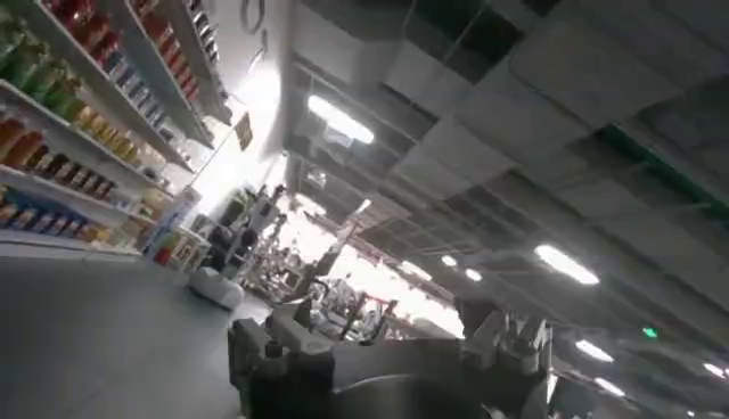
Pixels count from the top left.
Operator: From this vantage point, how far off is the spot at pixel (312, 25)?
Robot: Maybe 4.317 metres.
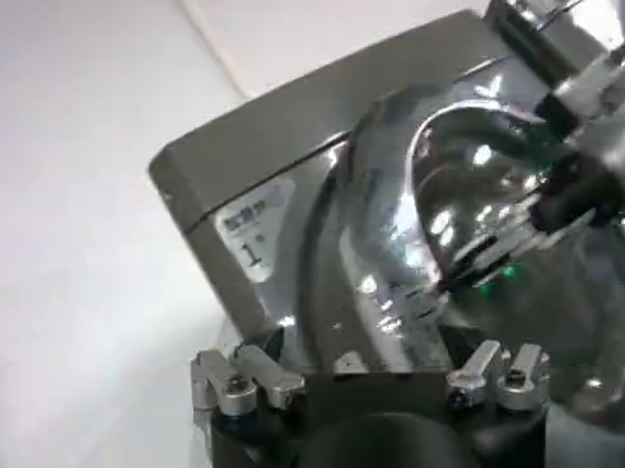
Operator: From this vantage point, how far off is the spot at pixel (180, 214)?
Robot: Maybe 0.592 metres.
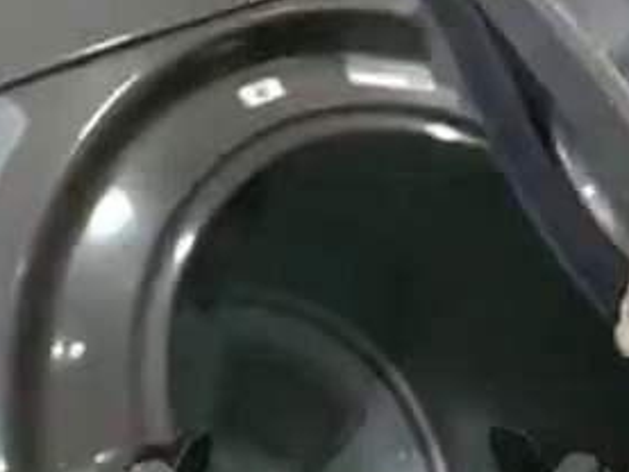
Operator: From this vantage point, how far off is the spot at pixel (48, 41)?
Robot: Maybe 0.488 metres.
